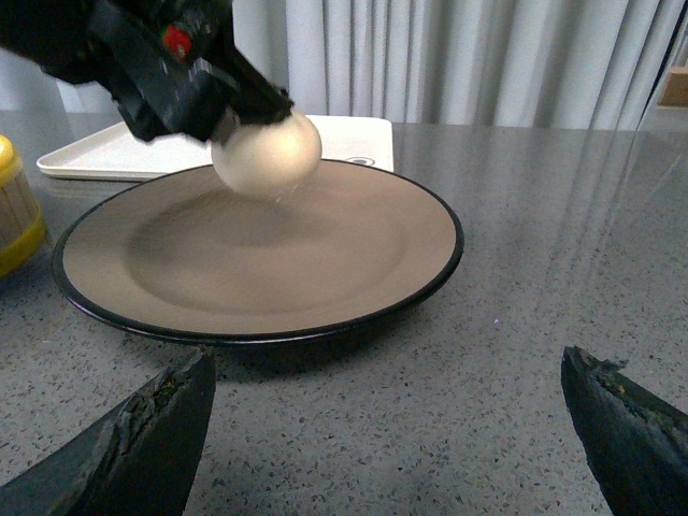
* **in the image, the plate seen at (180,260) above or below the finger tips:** above
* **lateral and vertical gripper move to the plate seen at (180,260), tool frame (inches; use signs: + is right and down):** (-4.4, 2.4)
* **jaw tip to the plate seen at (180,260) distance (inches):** 7.9
